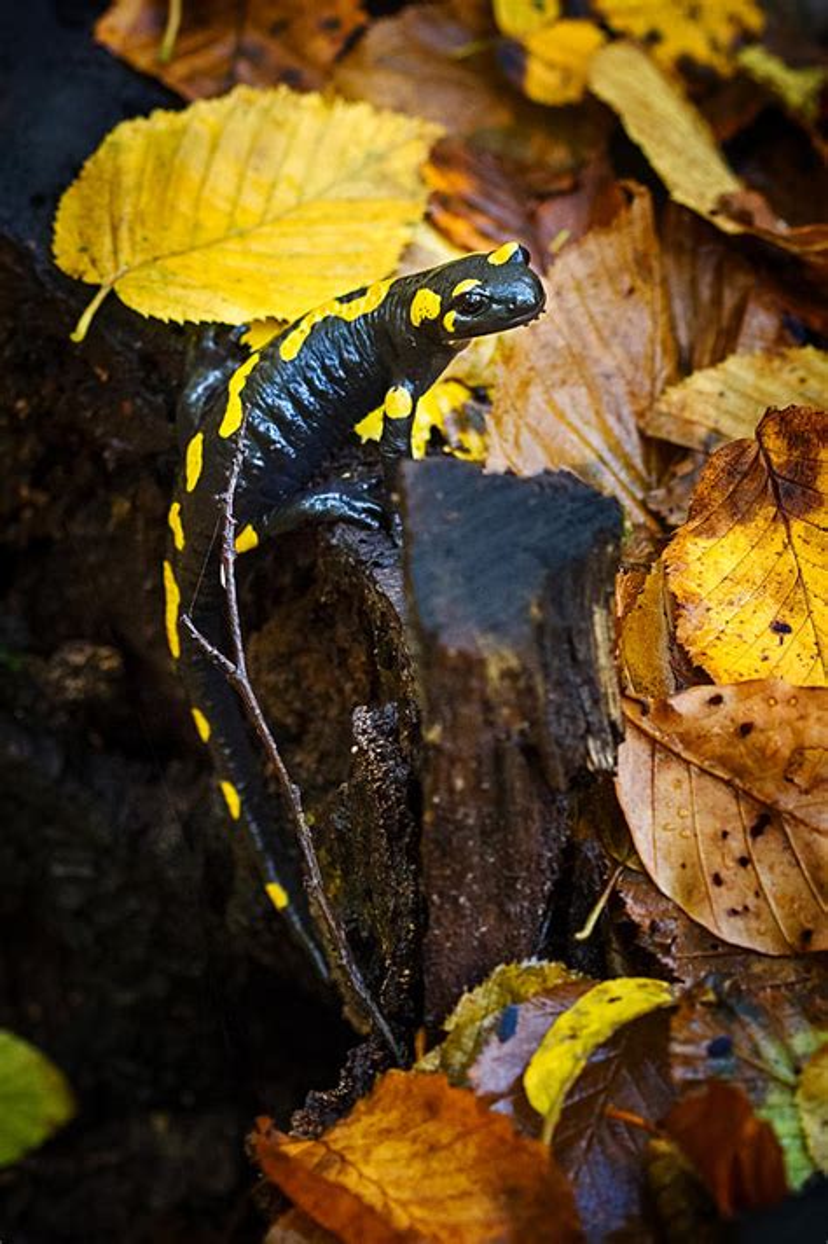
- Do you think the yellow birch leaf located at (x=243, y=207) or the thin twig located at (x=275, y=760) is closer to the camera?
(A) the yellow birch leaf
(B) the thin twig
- B
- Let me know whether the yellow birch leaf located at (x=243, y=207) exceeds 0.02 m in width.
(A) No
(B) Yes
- B
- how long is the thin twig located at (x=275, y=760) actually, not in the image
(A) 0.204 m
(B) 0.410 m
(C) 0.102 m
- C
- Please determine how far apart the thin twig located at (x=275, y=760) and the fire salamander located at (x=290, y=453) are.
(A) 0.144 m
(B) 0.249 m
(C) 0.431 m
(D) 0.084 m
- D
